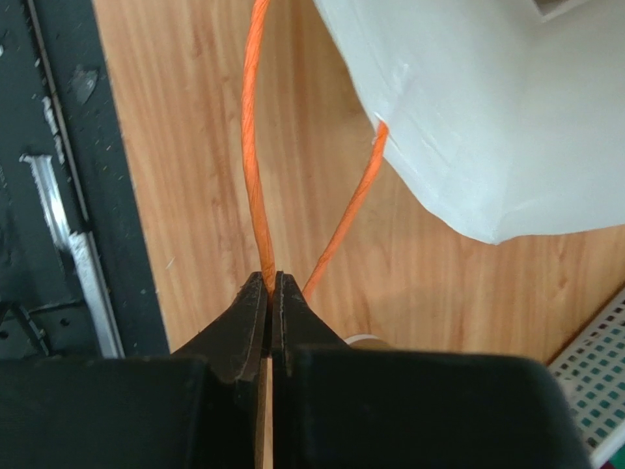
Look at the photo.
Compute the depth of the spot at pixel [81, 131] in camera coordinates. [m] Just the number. 0.273
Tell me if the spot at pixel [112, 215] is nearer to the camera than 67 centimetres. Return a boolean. true
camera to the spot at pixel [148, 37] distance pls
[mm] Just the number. 255
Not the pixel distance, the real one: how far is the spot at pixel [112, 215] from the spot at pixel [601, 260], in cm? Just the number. 44.9
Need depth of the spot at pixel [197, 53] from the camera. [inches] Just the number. 10.5
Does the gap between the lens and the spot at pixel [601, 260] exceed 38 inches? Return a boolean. false
